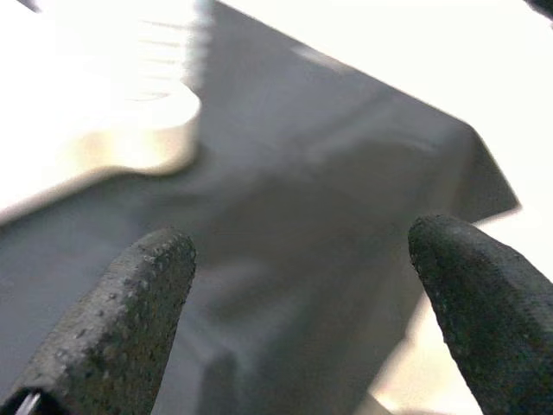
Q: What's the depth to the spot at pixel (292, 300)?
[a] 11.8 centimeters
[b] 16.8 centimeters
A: b
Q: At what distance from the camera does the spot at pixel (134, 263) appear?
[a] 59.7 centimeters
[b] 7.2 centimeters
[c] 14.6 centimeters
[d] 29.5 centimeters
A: b
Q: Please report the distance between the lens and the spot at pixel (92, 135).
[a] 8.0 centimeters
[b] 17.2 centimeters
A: b
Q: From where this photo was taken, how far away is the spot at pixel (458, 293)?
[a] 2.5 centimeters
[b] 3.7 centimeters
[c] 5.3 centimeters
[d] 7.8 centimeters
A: d
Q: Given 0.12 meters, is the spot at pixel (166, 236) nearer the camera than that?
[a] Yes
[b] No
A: a
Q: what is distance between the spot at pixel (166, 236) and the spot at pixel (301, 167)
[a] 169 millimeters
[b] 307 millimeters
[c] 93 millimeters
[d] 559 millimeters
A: a
